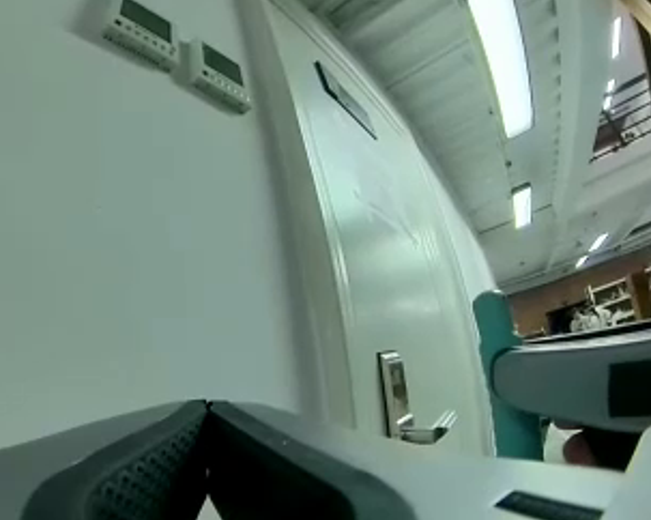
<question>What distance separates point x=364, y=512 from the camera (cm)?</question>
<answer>6.0cm</answer>
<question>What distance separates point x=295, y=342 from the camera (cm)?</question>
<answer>33.5cm</answer>
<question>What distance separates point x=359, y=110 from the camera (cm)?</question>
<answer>96.2cm</answer>
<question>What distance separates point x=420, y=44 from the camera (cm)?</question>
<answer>182.4cm</answer>
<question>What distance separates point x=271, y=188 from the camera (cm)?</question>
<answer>38.9cm</answer>
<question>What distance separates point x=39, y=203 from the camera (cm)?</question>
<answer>14.7cm</answer>
